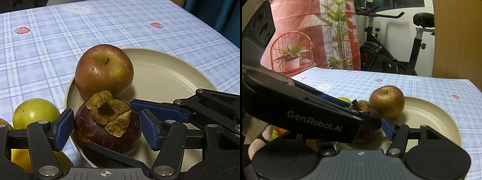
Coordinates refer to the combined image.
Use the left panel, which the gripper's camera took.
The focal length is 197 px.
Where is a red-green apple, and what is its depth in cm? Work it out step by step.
Pixel: (104, 70)
Edge pixels: (74, 75), (133, 66)
Size in pixels = sqrt((133 - 74)^2 + (75 - 66)^2) = 60 px
True size: about 6.0 cm
Depth = focal length * true size / size in pixels = 197 * 6.0 / 60 = 19.7 cm
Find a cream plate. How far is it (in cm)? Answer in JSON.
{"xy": [175, 73], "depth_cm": 26.2}
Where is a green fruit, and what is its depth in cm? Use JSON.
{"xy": [35, 112], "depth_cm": 15.6}
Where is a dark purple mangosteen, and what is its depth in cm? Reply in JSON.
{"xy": [107, 125], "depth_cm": 13.8}
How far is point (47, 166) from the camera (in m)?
0.062
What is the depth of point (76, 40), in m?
0.314
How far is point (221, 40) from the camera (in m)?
0.405
